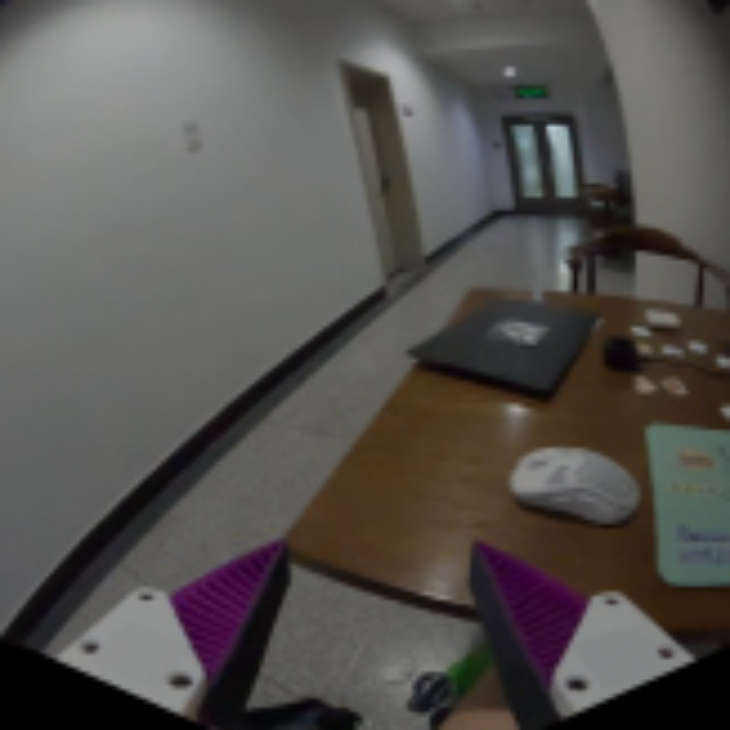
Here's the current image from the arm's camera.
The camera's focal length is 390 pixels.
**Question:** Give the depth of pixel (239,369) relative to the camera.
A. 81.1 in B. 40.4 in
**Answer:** A

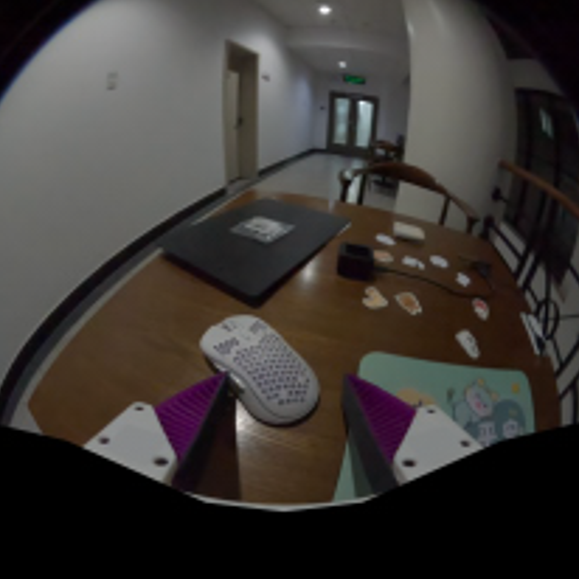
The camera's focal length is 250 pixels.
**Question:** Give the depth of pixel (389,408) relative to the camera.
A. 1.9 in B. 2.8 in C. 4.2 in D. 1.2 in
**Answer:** C

